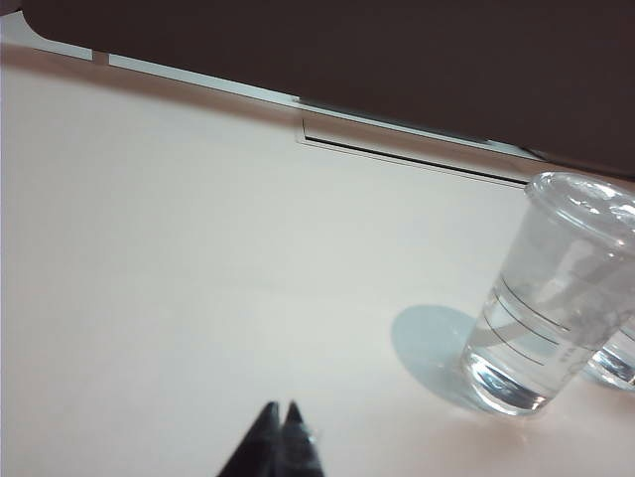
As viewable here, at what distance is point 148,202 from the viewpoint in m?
0.42

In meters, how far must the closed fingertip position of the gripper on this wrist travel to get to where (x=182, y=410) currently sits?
0.18

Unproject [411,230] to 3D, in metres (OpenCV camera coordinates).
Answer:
(0.095, -0.011, 0.501)

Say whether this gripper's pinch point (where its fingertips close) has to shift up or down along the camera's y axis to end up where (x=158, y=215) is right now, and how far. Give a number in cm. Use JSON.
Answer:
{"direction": "up", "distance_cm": 6.0}

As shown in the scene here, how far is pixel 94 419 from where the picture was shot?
0.777 feet

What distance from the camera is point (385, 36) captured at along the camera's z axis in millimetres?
698

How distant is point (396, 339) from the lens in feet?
1.14

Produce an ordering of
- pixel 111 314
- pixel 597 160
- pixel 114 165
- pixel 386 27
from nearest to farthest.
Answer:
pixel 111 314, pixel 114 165, pixel 386 27, pixel 597 160

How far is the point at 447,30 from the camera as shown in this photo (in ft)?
2.29

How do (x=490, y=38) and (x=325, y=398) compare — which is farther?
(x=490, y=38)

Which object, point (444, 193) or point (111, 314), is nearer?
point (111, 314)

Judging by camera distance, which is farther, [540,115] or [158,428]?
[540,115]

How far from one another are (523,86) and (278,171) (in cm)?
47.9

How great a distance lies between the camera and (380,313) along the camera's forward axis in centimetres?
36.7

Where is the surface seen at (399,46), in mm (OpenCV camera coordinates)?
(115, -302, 707)

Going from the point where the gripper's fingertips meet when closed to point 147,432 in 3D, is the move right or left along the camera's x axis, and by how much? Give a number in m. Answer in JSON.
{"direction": "left", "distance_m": 0.085}

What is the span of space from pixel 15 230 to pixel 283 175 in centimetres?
27.6

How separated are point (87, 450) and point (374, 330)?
0.20 meters

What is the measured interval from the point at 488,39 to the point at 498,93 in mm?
93

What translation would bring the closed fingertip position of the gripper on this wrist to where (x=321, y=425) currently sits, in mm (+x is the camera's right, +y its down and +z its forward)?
(7, 72, 173)

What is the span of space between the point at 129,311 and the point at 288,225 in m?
0.18

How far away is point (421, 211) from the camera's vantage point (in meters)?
0.55

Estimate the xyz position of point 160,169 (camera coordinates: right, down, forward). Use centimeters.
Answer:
(-17.4, -7.4, 47.4)

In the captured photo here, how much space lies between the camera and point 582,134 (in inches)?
32.19

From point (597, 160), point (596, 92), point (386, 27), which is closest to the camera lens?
point (386, 27)

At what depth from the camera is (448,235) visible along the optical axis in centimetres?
51.4

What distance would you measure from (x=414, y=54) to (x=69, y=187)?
0.54 m
